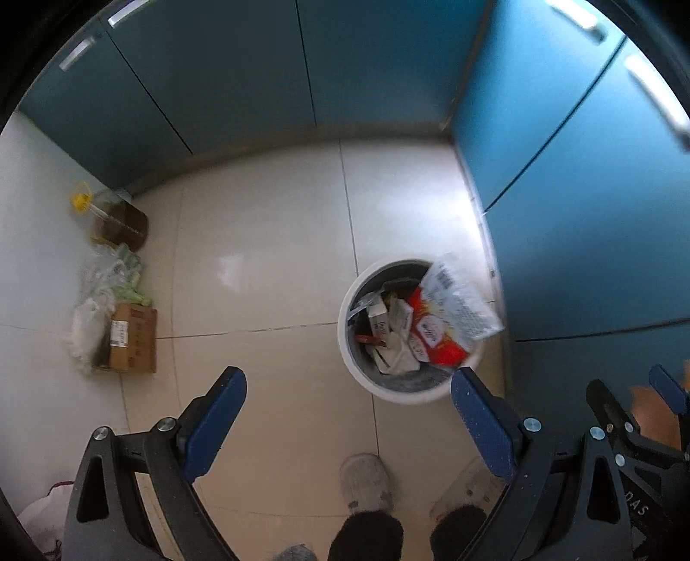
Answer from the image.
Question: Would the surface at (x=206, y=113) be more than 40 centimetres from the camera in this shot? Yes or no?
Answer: Yes.

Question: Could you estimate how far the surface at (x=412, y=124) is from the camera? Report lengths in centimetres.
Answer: Somewhere near 67.4 centimetres.

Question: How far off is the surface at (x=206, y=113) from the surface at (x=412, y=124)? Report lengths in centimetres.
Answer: It comes to 59.4 centimetres.

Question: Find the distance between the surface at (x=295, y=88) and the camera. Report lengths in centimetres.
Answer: Approximately 50.8 centimetres.

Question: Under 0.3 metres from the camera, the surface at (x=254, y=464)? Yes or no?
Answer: No.

